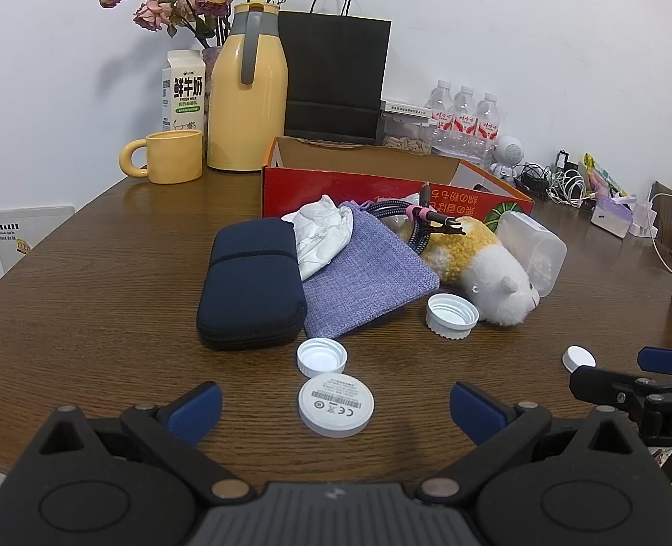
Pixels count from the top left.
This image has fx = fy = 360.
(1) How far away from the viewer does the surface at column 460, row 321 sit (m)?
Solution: 0.249m
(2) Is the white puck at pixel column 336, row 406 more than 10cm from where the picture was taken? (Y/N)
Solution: Y
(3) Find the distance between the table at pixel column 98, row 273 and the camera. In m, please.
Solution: 0.276m
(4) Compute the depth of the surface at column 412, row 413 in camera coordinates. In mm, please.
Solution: 190mm
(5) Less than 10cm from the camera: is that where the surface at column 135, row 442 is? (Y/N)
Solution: Y
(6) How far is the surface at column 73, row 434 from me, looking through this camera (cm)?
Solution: 7.0cm
